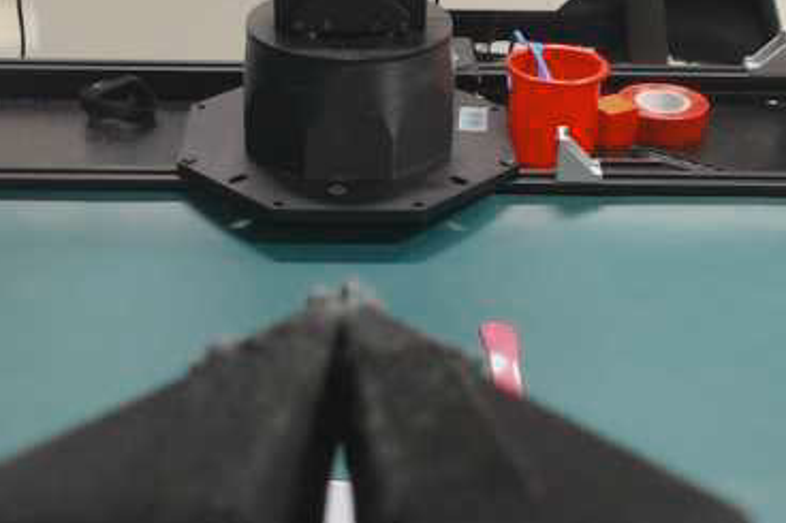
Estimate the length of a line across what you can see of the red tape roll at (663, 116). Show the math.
Actual size ≈ 4.6 cm
Edge pixels: (637, 117), (710, 117)
Apparent size = 710 - 637 = 73 px
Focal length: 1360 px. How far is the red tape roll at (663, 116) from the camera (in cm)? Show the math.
Depth = focal length * actual size / apparent size = 1360 * 4.6 / 73 = 85.7 cm
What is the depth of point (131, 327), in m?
0.647
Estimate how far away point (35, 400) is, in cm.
59.5
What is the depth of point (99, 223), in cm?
73.1
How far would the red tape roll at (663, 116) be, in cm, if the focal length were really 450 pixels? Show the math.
Depth = focal length * actual size / apparent size = 450 * 4.6 / 73 = 28.4 cm
